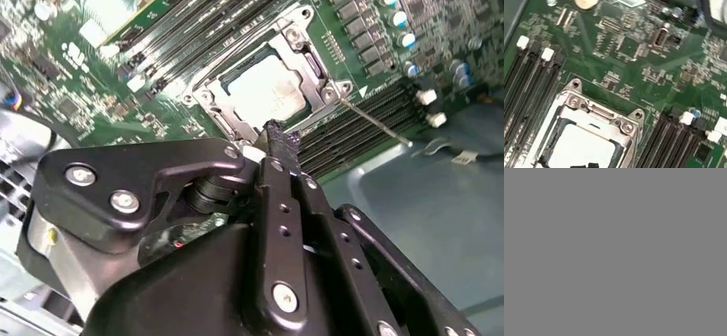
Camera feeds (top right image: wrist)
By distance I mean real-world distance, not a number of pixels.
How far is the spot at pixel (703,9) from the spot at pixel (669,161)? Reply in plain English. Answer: I'd say 4.6 in.
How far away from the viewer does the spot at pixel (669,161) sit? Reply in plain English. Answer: About 9.4 in.
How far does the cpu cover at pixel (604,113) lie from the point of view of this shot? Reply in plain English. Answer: Around 9.0 in.
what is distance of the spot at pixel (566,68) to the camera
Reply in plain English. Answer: I'd say 9.0 in.
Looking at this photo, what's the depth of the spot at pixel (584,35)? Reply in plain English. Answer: It's 9.0 in away.
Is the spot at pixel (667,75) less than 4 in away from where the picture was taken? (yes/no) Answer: no
